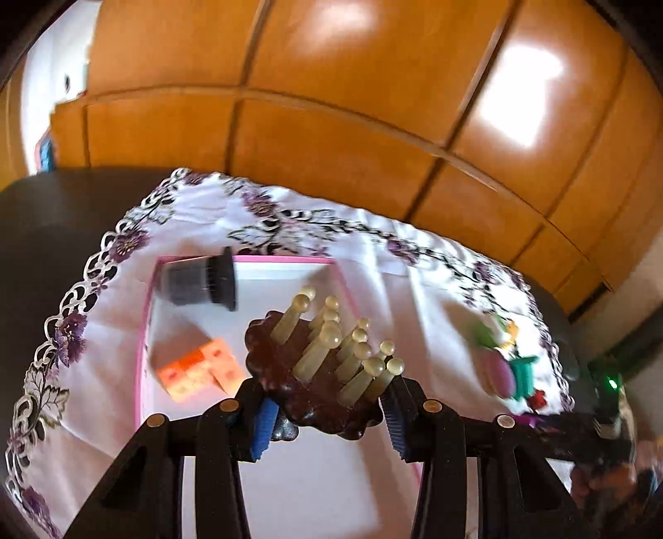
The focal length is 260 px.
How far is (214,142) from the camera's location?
37.3 centimetres

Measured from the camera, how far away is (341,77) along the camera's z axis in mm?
303

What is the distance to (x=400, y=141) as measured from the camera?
15.35 inches

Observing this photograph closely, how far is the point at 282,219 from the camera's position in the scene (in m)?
0.350

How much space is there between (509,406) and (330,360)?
1.065ft

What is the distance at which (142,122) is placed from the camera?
0.307 meters

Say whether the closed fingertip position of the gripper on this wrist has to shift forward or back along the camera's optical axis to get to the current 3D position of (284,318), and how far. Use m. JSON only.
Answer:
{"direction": "back", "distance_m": 0.031}

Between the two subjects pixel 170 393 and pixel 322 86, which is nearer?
pixel 170 393

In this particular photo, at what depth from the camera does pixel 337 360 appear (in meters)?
0.096

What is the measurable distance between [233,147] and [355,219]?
0.259 meters

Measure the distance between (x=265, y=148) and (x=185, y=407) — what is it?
16.35 inches

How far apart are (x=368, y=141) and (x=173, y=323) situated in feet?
1.338

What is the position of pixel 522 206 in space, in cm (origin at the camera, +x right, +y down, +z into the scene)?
(47.7, -20.6, 47.1)

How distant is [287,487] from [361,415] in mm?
124

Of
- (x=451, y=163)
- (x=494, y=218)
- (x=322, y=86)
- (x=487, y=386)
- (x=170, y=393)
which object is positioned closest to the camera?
(x=170, y=393)

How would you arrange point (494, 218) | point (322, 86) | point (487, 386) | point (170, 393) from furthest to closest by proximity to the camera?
point (494, 218) → point (322, 86) → point (487, 386) → point (170, 393)

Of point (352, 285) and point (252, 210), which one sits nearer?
point (352, 285)

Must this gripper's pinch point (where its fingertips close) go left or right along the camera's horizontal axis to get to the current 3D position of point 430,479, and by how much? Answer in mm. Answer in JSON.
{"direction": "right", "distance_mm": 24}

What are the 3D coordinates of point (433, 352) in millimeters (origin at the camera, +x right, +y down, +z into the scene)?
(124, 75, 280)

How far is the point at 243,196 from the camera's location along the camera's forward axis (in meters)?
0.355

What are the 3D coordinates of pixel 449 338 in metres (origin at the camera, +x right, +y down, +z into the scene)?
(0.158, 0.063, 0.307)

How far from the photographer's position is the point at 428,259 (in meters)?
0.409

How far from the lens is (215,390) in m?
0.174

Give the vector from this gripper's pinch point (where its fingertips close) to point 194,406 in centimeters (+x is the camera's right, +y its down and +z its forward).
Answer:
(-10.3, 5.4, 3.0)

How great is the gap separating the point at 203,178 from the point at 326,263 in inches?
10.82

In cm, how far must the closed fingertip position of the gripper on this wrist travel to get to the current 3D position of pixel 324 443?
9.5

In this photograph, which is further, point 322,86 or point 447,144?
point 447,144
